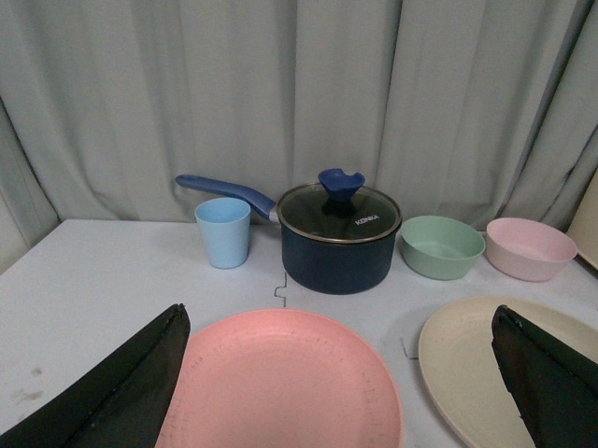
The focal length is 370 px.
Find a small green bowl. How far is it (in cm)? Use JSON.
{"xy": [441, 247], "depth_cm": 59.4}
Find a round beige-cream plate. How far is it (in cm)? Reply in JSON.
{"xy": [443, 344], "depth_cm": 40.9}
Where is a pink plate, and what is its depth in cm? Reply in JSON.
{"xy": [277, 378], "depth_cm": 38.7}
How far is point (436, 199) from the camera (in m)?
0.593
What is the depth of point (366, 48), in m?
0.467
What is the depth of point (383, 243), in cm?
47.1
